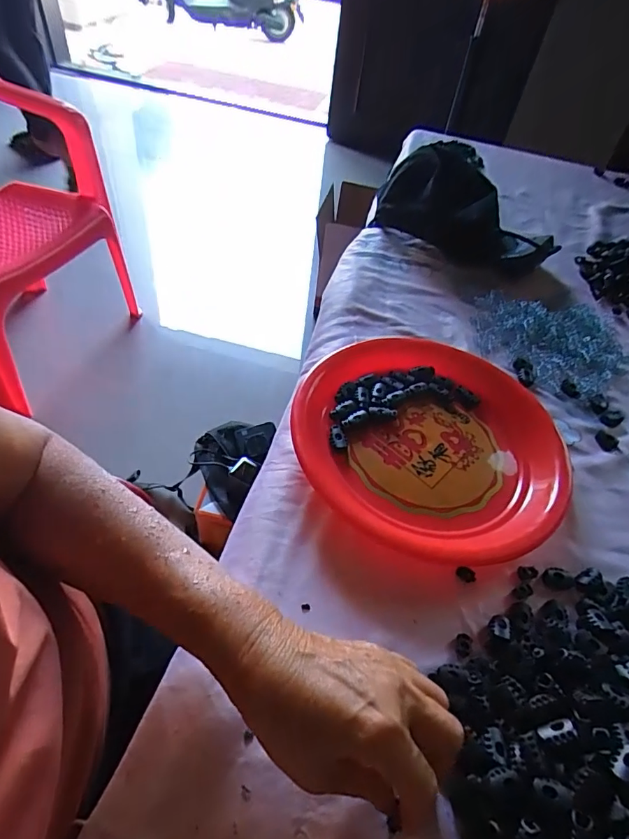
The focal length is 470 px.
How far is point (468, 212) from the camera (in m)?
0.636
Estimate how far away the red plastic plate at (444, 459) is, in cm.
46.4
